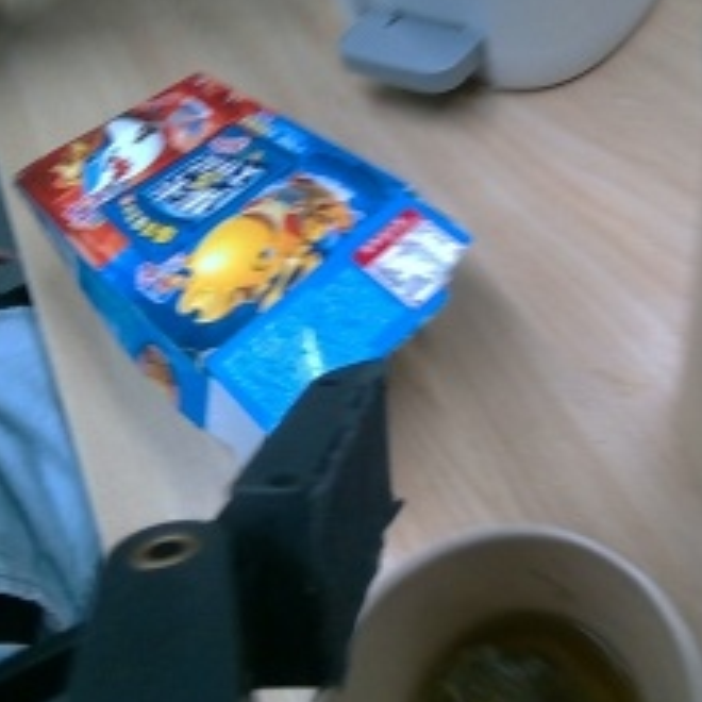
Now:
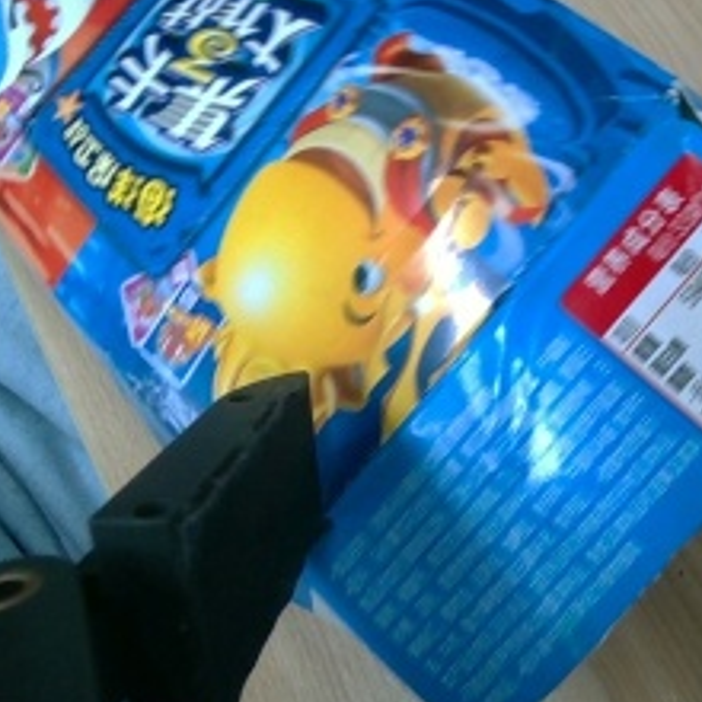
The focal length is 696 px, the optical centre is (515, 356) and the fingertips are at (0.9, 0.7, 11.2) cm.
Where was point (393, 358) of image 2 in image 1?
[272, 281]
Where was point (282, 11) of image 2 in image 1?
[248, 166]
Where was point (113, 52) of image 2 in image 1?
[158, 180]
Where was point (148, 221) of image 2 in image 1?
[160, 241]
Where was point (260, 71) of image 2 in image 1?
[232, 186]
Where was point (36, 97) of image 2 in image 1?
[111, 196]
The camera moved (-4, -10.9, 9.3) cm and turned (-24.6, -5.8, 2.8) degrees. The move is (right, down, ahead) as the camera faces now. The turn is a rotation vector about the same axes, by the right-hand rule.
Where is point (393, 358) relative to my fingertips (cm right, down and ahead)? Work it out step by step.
Same point in image 1: (272, 281)
Lens distortion: small
Without the rotation = (272, 281) rotated by (24.6, 5.8, -2.8) degrees = (308, -37)
Parallax in y = -37 − 358 = -395 px
Pixels from centre = -37 − 356 = -393 px
Depth = (focal length × move down − pixels from centre × move ahead) / parallax = (696 × (-10.9) − (-393) × 9.3) / (-395) = (-7586.4 − (-3654.9)) / (-395) = -3931.5 / (-395) = 10.0 cm
Right of the camera = (x − centre x) × depth / focal length = (393 − 515) × 10.0 / 696 = -1.8 cm
Down from the camera = (y − centre y) × depth / focal length = (358 − 356) × 10.0 / 696 = 0.0 cm
Offset = (right, down, depth) − fingertips = (-1.8, 0.0, 10.0) − (0.9, 0.7, 11.2) = (-2.7, -0.7, -1.2) cm
Between the fingers? maybe
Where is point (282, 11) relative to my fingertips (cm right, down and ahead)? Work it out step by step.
Same point in image 1: (248, 166)
Lens distortion: small
Without the rotation = (248, 166) rotated by (24.6, 5.8, -2.8) degrees = (254, -192)
Parallax in y = -192 − 11 = -203 px
Pixels from centre = -192 − 356 = -548 px
Depth = (focal length × move down − pixels from centre × move ahead) / parallax = (696 × (-10.9) − (-548) × 9.3) / (-203) = (-7586.4 − (-5096.4)) / (-203) = -2490 / (-203) = 12.3 cm
Right of the camera = (x − centre x) × depth / focal length = (282 − 515) × 12.3 / 696 = -4.1 cm
Down from the camera = (y − centre y) × depth / focal length = (11 − 356) × 12.3 / 696 = -6.1 cm
Offset = (right, down, depth) − fingertips = (-4.1, -6.1, 12.3) − (0.9, 0.7, 11.2) = (-5.0, -6.8, 1.1) cm
Between the fingers? no
